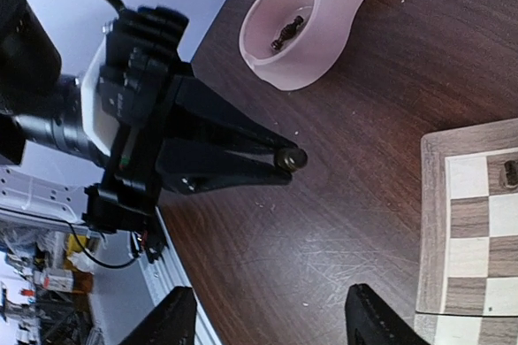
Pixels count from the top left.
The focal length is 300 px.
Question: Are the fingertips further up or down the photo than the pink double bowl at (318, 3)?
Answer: down

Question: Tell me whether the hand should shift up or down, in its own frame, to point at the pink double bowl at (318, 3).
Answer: up

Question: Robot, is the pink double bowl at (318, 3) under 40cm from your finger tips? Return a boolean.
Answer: true

